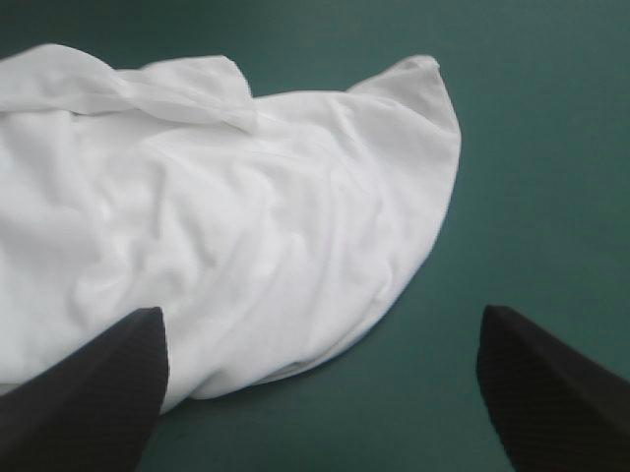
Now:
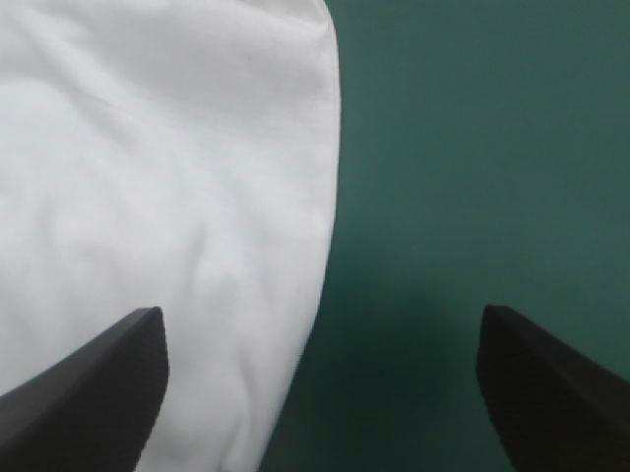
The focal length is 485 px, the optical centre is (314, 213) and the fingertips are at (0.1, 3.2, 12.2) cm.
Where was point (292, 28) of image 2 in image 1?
[442, 131]
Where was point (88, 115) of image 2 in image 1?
[339, 145]
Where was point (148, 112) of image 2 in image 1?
[365, 151]
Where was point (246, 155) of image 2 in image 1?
[406, 179]
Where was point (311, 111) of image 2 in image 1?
[443, 167]
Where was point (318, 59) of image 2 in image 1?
[451, 146]
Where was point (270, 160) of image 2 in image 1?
[418, 183]
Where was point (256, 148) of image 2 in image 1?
[411, 177]
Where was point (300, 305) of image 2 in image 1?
[422, 244]
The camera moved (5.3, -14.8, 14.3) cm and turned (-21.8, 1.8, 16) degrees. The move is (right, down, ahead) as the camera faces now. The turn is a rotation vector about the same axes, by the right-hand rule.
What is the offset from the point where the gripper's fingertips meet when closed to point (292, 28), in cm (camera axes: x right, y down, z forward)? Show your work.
Same point in image 1: (442, 131)
Lens distortion: small
With the camera's turn undone = (442, 131) rotated by (21.8, -1.8, -16) degrees = (386, -117)
Parallax in y = -117 - 28 = -145 px
Pixels from centre = -117 - 213 = -330 px
Depth = (focal length × move down - pixels from centre × move ahead) / parallax = (485 × (-14.8) - (-330) × 14.3) / (-145) = (-7178 - (-4719)) / (-145) = -2459 / (-145) = 17.0 cm
Right of the camera = (x - centre x) × depth / focal length = (292 - 314) × 17.0 / 485 = -0.8 cm
Down from the camera = (y - centre y) × depth / focal length = (28 - 213) × 17.0 / 485 = -6.5 cm
Offset = (right, down, depth) - fingertips = (-0.8, -6.5, 17.0) - (0.1, 3.2, 12.2) = (-0.9, -9.7, 4.8) cm
Between the fingers? no
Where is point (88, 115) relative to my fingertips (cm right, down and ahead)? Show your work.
Same point in image 1: (339, 145)
Lens distortion: small
With the camera's turn undone = (339, 145) rotated by (21.8, -1.8, -16) degrees = (275, -65)
Parallax in x = 275 - 88 = 187 px
Pixels from centre = 275 - 314 = -39 px
Depth = (focal length × move right - pixels from centre × move ahead) / parallax = (485 × 5.3 - (-39) × 14.3) / 187 = (2570.5 - (-557.7)) / 187 = 3128.2 / 187 = 16.7 cm
Right of the camera = (x - centre x) × depth / focal length = (88 - 314) × 16.7 / 485 = -7.8 cm
Down from the camera = (y - centre y) × depth / focal length = (115 - 213) × 16.7 / 485 = -3.4 cm
Offset = (right, down, depth) - fingertips = (-7.8, -3.4, 16.7) - (0.1, 3.2, 12.2) = (-7.9, -6.6, 4.5) cm
Between the fingers? no
